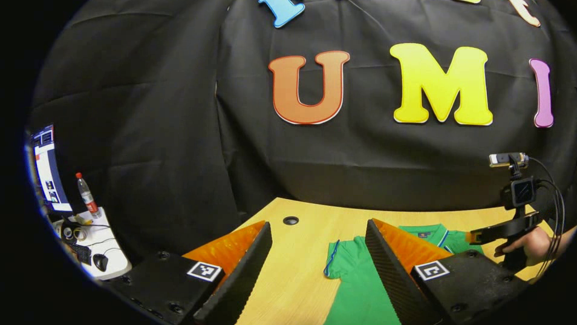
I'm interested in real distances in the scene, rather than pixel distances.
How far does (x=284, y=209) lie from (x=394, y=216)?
38.3 cm

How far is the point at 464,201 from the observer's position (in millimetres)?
451

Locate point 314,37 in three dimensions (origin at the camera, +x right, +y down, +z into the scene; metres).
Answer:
(0.077, -0.543, 0.593)

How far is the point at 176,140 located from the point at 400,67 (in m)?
0.838

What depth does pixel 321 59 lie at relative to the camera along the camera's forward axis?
59.4 cm

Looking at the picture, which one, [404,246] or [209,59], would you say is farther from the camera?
[209,59]

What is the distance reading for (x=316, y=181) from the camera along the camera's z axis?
0.698 metres

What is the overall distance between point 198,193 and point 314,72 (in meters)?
0.698

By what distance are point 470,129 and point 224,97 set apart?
0.919 m

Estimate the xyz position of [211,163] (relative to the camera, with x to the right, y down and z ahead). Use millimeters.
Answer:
(-318, 9, 757)

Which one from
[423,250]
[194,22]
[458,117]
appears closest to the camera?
[423,250]

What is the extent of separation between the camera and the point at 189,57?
2.016 feet

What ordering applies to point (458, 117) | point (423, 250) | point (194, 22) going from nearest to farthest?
1. point (423, 250)
2. point (458, 117)
3. point (194, 22)

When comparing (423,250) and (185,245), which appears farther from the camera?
(185,245)

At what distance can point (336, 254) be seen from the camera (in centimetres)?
43.1

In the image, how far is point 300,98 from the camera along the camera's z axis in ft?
2.167

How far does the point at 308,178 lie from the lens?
0.708 meters

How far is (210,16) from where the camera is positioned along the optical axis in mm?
615

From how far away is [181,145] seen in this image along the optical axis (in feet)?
2.176

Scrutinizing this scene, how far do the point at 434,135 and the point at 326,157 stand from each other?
37.0 centimetres

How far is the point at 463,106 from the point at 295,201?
71.4 cm

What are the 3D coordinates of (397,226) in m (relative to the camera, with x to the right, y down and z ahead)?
(0.318, 0.233, 0.494)

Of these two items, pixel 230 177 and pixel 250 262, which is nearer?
pixel 250 262
